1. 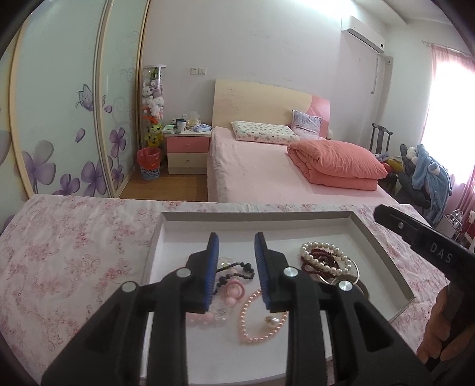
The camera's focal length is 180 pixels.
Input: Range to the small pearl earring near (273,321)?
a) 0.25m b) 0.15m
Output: b) 0.15m
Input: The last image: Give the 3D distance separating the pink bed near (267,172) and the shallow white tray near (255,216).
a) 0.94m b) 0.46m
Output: a) 0.94m
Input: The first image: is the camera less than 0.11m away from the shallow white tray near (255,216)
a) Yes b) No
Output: b) No
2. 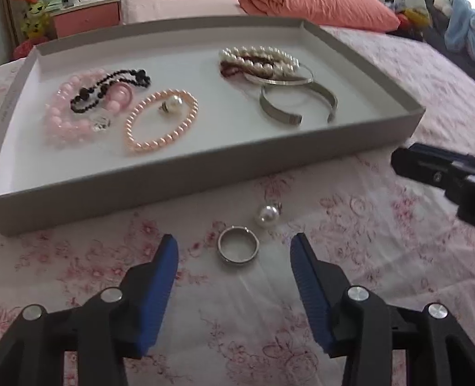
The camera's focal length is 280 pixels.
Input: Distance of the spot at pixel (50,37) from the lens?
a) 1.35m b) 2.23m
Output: a) 1.35m
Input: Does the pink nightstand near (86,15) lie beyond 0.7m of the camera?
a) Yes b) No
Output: a) Yes
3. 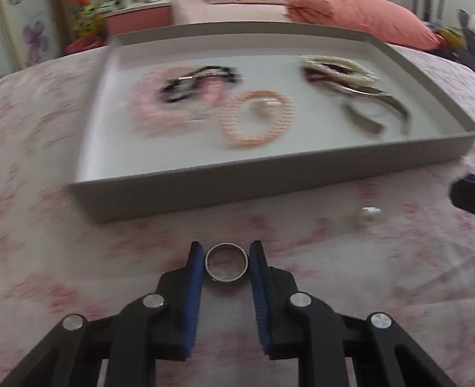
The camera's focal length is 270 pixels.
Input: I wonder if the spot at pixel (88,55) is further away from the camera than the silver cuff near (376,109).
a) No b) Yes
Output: b) Yes
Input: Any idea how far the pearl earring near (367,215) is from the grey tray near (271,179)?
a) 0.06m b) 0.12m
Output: a) 0.06m
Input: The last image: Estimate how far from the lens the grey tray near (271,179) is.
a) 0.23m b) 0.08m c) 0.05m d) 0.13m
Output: d) 0.13m
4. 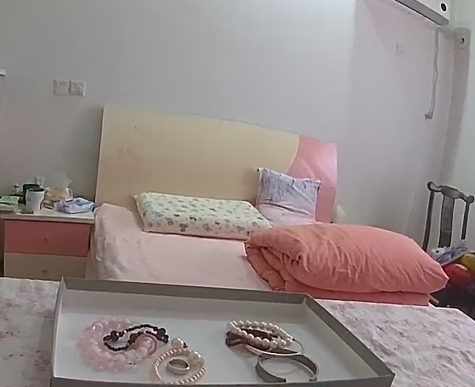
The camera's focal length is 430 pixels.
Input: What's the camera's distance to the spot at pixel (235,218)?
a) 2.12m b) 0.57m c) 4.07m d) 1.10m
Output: a) 2.12m
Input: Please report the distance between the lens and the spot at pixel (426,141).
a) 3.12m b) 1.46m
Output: a) 3.12m
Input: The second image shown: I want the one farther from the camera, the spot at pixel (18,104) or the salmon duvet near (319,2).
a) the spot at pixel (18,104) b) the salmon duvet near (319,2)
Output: b) the salmon duvet near (319,2)
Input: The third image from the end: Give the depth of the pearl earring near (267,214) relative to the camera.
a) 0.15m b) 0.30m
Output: a) 0.15m
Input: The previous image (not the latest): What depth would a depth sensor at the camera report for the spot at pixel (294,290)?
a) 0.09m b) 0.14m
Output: a) 0.09m
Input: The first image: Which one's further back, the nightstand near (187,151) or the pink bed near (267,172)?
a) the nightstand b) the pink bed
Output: a) the nightstand
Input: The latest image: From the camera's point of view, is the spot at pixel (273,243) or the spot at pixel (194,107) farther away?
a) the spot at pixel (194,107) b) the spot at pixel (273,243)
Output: a) the spot at pixel (194,107)
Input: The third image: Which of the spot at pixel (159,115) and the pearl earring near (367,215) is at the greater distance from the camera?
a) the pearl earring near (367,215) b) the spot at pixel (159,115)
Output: b) the spot at pixel (159,115)
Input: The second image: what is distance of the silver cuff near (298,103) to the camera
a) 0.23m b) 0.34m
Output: a) 0.23m
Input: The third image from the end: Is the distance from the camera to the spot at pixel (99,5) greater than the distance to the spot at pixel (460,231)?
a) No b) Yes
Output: b) Yes
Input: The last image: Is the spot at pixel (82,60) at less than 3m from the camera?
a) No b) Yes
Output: b) Yes
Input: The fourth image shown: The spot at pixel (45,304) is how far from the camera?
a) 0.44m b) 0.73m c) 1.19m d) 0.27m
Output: a) 0.44m
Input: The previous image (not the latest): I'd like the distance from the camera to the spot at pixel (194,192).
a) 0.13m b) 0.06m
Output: a) 0.13m
